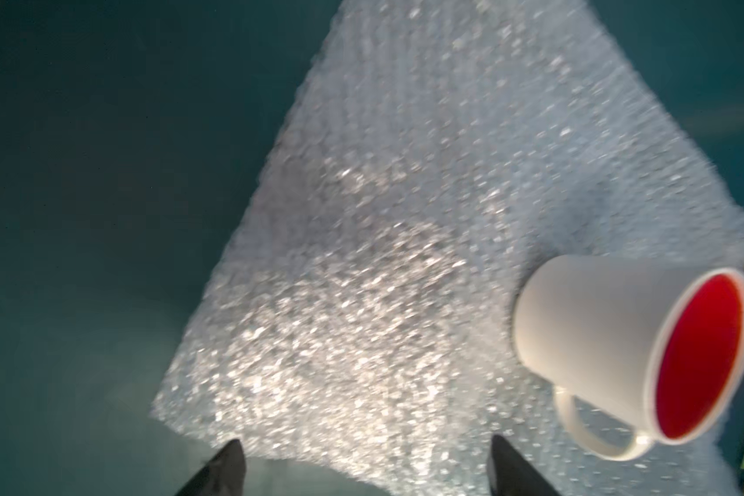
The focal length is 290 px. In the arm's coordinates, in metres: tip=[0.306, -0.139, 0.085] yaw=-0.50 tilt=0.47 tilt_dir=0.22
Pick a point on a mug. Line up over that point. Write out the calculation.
Mug: pixel (635, 333)
Spot straight below the gripper: (321, 338)
Gap right in the picture ≈ 0.128 m
Gap up in the picture ≈ 0.013 m
Picture right, in the arm's axes = (cos(yaw), sin(yaw)) = (cos(-0.50), sin(-0.50)) = (0.878, -0.479)
Picture up, in the arm's axes = (-sin(yaw), cos(yaw)) = (0.479, 0.878)
Move = gap right × picture right + gap up × picture up = 0.128 × (0.878, -0.479) + 0.013 × (0.479, 0.878) = (0.119, -0.050) m
Target = tip + move = (0.306, -0.139) + (0.119, -0.050) = (0.425, -0.189) m
Distance to move = √(0.119² + (-0.050)²) = 0.129 m
Lined up to begin with (within 0.02 m)? 0.129 ≥ 0.02, so no
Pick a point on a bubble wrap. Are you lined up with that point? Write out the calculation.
Bubble wrap: pixel (480, 146)
Spot straight below the gripper: (321, 338)
Gap right in the picture ≈ 0.095 m
Gap up in the picture ≈ 0.099 m
Picture right, in the arm's axes = (cos(yaw), sin(yaw)) = (cos(-0.50), sin(-0.50)) = (0.878, -0.479)
Picture up, in the arm's axes = (-sin(yaw), cos(yaw)) = (0.479, 0.878)
Move = gap right × picture right + gap up × picture up = 0.095 × (0.878, -0.479) + 0.099 × (0.479, 0.878) = (0.131, 0.041) m
Target = tip + move = (0.306, -0.139) + (0.131, 0.041) = (0.437, -0.098) m
Distance to move = √(0.131² + 0.041²) = 0.137 m
Lined up (within 0.02 m)? 0.137 ≥ 0.02, so no
